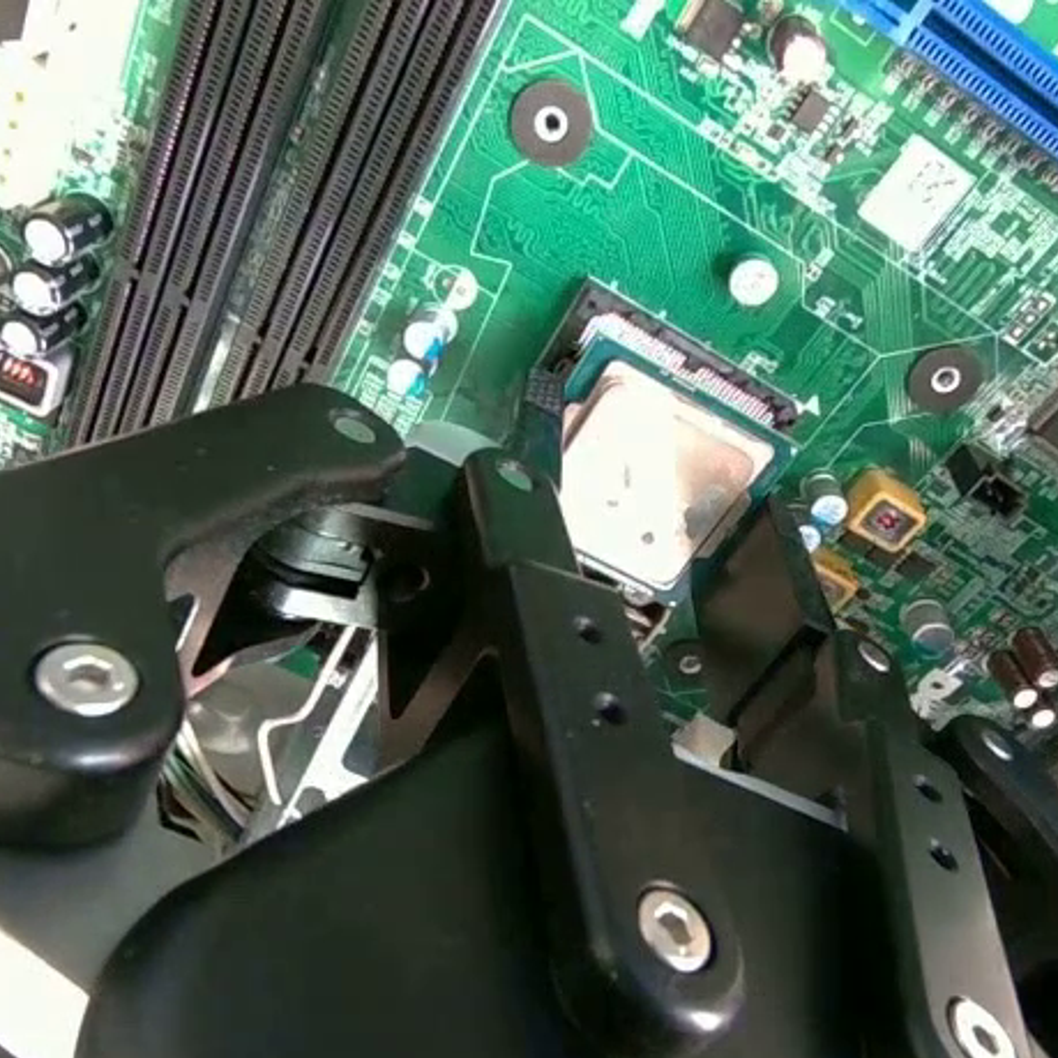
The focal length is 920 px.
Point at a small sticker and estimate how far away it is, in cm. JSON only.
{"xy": [925, 185], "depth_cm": 13.3}
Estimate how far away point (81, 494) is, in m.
0.079
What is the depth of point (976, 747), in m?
0.116
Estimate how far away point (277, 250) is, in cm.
14.0
